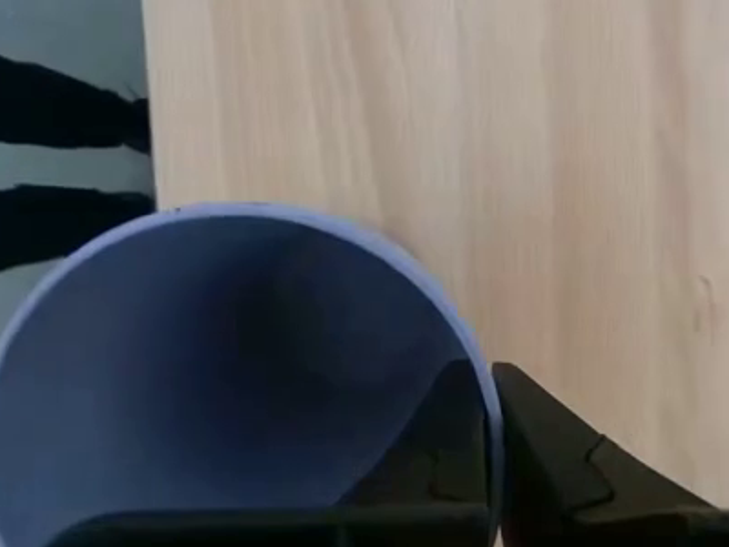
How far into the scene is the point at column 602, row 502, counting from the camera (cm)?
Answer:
5.7 centimetres
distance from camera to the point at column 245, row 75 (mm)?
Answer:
225 millimetres
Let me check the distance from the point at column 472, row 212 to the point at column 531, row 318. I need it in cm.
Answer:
4.2 centimetres
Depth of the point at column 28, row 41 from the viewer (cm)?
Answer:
137.1 centimetres
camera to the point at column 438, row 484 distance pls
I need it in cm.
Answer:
6.2 centimetres
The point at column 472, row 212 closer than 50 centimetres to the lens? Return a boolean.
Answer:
true
